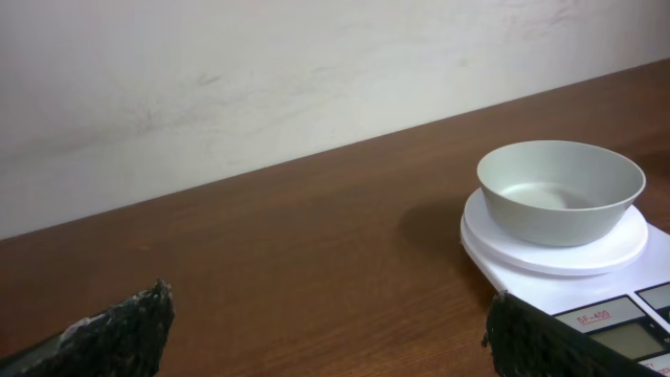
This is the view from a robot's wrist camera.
(1) If the image centre were the origin and the x-axis pointed left, would the scale near x=597, y=283's x value be positive or negative?
Solution: negative
(2) Turn this picture through a half turn: is the scale near x=597, y=283 then on the right or left of it?
Solution: left
(3) If you had to point to where the bowl near x=561, y=186 isn't, would you point left or right of centre?
Solution: left
